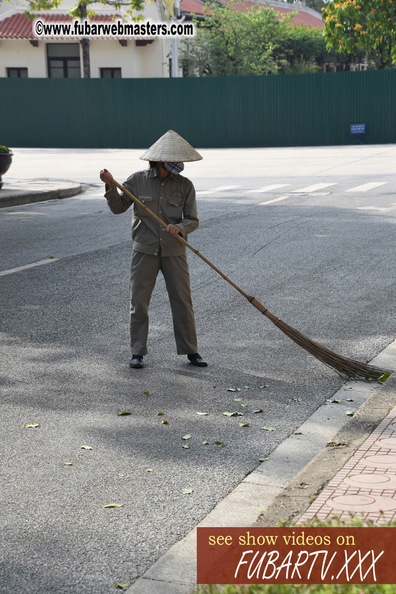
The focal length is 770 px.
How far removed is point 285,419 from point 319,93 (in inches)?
1087

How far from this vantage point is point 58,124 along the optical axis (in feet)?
111

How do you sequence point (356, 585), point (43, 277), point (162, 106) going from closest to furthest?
point (356, 585)
point (43, 277)
point (162, 106)

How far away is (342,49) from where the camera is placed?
2384cm

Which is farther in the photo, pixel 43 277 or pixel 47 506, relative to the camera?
pixel 43 277

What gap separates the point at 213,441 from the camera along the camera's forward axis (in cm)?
461

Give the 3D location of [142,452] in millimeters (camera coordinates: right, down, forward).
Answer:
(-319, 901, 4434)

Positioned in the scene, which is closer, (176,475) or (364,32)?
(176,475)

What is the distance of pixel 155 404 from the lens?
524 centimetres

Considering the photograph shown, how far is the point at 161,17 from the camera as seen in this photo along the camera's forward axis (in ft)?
123

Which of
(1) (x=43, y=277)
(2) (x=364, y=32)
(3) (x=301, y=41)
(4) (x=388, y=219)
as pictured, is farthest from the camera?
(3) (x=301, y=41)

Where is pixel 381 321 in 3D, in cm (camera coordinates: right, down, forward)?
(171, 23, 714)

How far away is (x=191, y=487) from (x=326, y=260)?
20.5ft

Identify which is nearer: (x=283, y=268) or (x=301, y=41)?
(x=283, y=268)

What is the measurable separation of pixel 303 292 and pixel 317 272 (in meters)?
0.99

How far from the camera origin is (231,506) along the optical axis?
3.80m

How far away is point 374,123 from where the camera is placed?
1207 inches

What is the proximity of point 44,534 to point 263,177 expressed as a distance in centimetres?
1747

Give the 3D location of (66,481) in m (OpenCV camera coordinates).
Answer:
(-0.70, 0.99, 4.09)

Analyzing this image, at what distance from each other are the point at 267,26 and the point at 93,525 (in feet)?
133

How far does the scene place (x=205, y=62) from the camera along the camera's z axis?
135ft

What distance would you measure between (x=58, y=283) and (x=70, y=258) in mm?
1463

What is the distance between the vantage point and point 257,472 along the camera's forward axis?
420 centimetres
